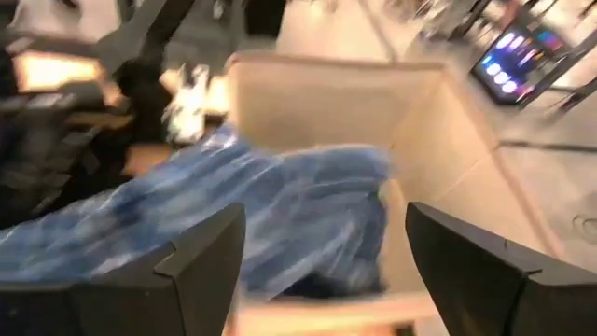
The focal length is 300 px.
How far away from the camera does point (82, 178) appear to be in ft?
1.249

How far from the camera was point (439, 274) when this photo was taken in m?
0.085

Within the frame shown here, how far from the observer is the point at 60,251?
0.257 m

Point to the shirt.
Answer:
(270, 215)

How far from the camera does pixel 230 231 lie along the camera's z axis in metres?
0.087

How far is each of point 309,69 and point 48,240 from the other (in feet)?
1.024

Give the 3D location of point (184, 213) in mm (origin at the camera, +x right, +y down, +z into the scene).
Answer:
(-96, 38, 253)

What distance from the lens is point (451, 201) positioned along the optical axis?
0.403m

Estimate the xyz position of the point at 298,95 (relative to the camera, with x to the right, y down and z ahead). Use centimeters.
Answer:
(0.0, -9.4, 39.4)

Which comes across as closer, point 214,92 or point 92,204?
point 92,204

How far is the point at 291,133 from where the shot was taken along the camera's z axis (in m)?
0.446

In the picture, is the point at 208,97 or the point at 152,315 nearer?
the point at 152,315

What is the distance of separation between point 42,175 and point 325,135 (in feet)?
1.155

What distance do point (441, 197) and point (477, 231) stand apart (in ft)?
1.242

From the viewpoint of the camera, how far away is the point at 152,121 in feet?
1.549

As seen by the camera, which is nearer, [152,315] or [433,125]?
[152,315]

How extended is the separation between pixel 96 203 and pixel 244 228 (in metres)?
0.229

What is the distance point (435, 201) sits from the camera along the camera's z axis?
0.437m
